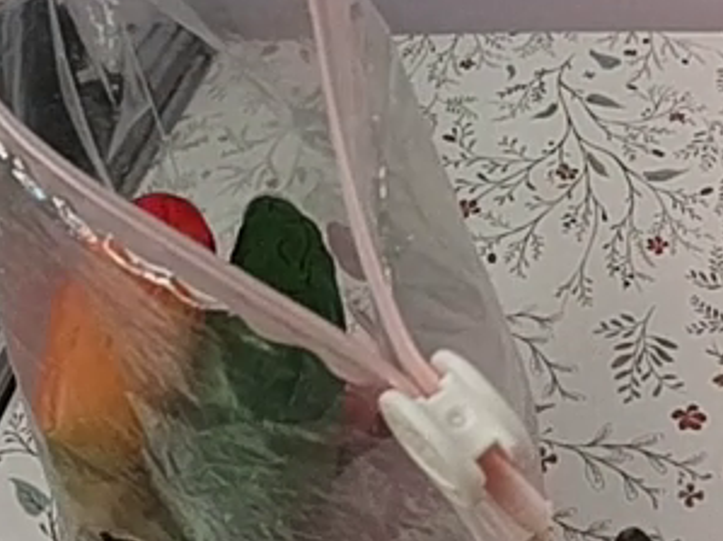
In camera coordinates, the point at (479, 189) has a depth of 54.8 centimetres.
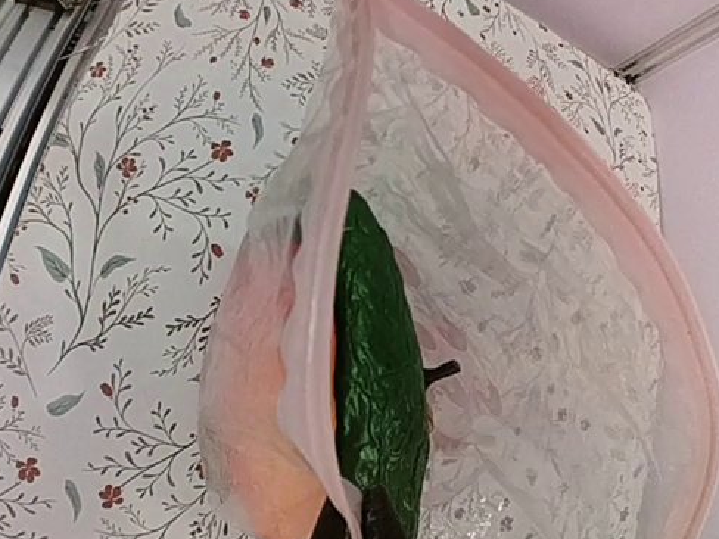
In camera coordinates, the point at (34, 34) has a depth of 33.2 centimetres.
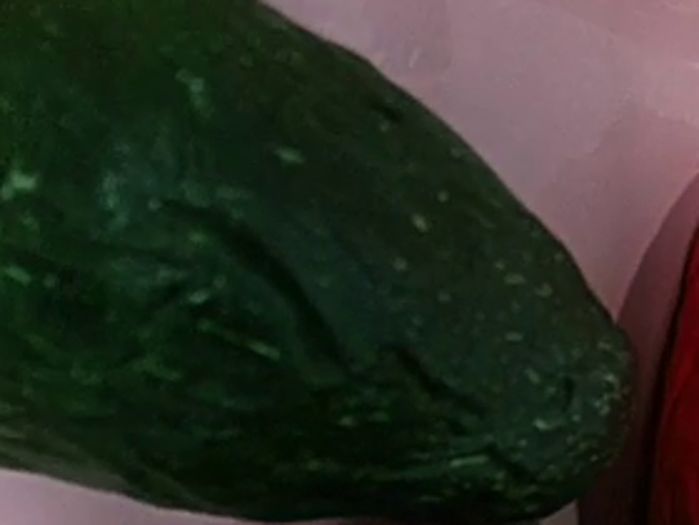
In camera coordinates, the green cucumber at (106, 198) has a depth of 5.0 centimetres.
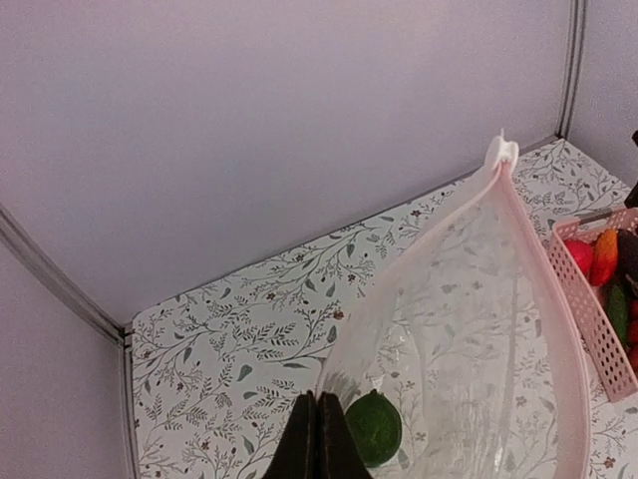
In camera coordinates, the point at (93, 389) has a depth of 46.9 centimetres.
